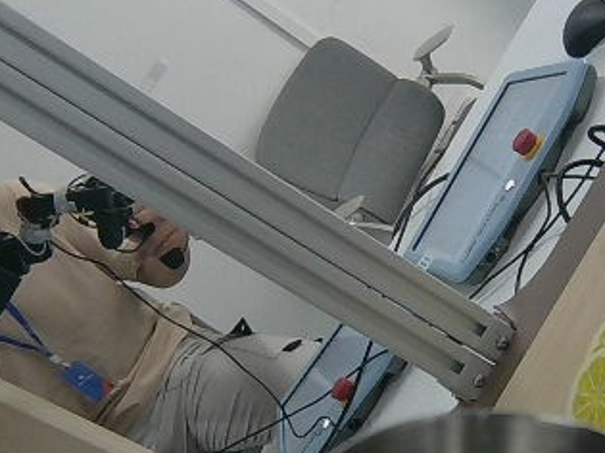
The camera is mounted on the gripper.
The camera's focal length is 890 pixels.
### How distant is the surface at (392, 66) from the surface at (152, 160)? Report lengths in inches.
approximately 85.0 in

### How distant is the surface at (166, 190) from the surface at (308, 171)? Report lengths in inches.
approximately 72.2 in

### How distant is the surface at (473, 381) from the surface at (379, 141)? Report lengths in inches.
approximately 72.4 in

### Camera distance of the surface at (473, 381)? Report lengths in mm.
approximately 636 mm

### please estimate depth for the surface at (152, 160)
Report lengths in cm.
approximately 58.2 cm

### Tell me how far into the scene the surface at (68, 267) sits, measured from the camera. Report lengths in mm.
approximately 1714 mm

